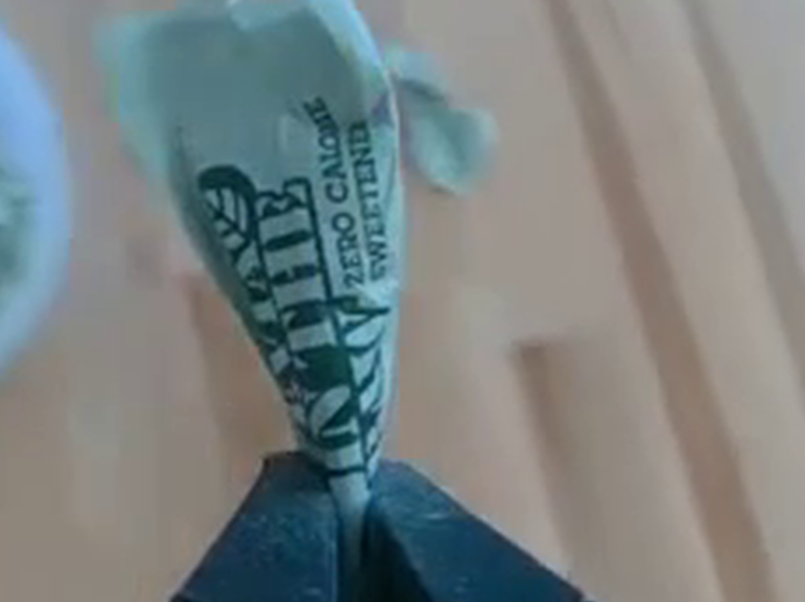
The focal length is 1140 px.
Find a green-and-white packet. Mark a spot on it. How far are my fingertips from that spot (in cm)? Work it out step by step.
Where the fingertips would meet: pixel (362, 501), depth ≈ 10.9 cm
Green-and-white packet: pixel (250, 89), depth ≈ 10.8 cm
Ahead = object depth − fingertip depth = 10.8 − 10.9 = -0.1 cm
Right of the fingertips ≈ -1.1 cm
Down from the fingertips ≈ -3.9 cm
Straight-line distance = √(ahead² + right² + down²) = √((-0.1)² + (-1.1)² + (-3.9)²) = 4.1 cm
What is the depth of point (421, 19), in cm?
36.2
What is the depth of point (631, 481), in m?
0.345
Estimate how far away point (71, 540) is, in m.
0.329
